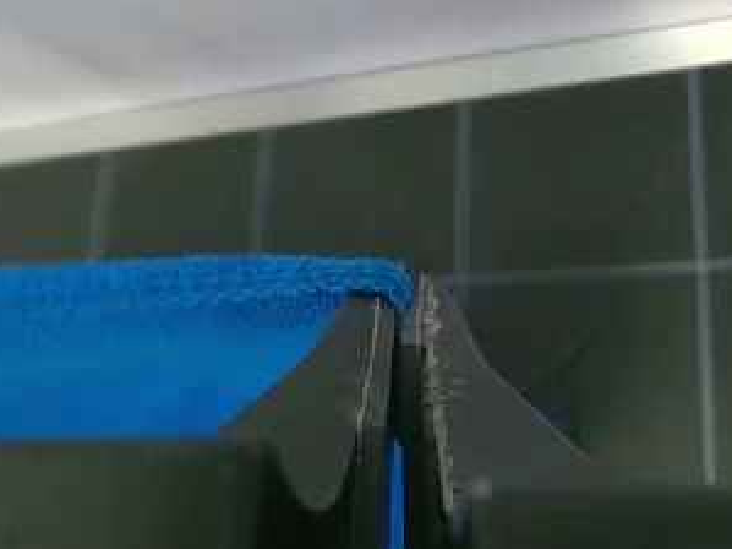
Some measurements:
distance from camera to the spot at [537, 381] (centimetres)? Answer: The range from the camera to the spot at [537, 381] is 40.1 centimetres.
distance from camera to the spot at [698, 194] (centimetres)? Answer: The range from the camera to the spot at [698, 194] is 38.4 centimetres.
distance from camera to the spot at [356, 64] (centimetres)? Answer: The range from the camera to the spot at [356, 64] is 46.7 centimetres.
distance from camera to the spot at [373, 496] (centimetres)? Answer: The range from the camera to the spot at [373, 496] is 7.6 centimetres.
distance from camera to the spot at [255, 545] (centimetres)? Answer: The range from the camera to the spot at [255, 545] is 3.8 centimetres.
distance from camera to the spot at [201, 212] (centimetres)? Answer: The range from the camera to the spot at [201, 212] is 49.9 centimetres.
